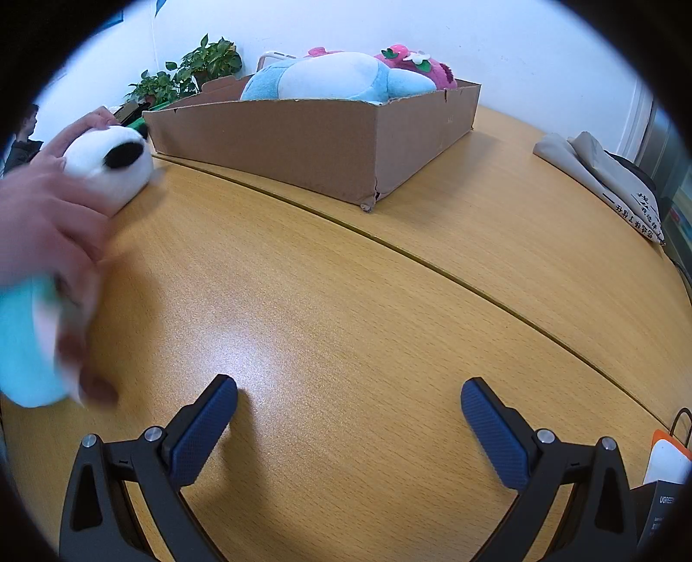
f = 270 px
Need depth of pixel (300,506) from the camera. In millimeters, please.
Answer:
About 82 mm
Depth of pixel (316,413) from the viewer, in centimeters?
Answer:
About 10.8 cm
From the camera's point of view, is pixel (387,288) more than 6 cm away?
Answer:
Yes
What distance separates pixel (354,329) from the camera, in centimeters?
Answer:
About 13.3 cm
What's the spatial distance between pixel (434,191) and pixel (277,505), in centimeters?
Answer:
About 24.6 cm
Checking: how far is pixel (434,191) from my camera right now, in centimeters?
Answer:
About 21.4 cm
